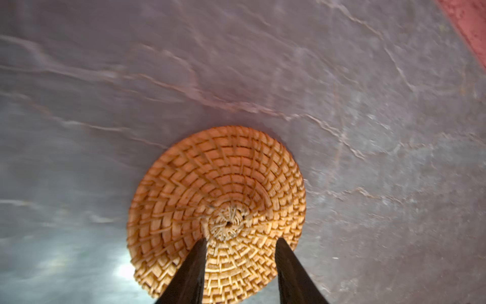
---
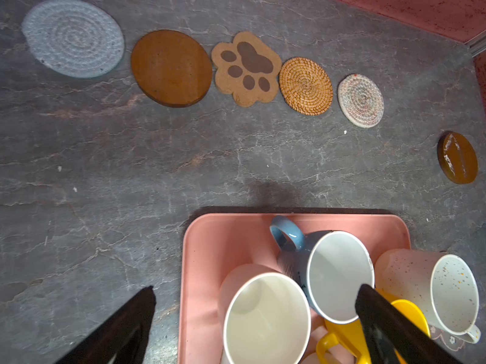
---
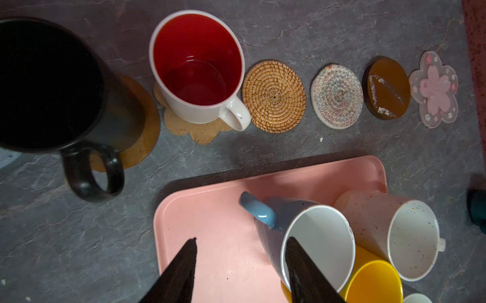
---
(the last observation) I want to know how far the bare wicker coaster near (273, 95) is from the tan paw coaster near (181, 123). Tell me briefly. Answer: Looks like 14.3cm.
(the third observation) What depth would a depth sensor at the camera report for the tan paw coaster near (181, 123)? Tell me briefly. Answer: Roughly 22.6cm.
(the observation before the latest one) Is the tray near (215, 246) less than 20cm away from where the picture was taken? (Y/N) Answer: N.
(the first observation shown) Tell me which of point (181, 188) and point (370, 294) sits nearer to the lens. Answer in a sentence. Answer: That's point (181, 188).
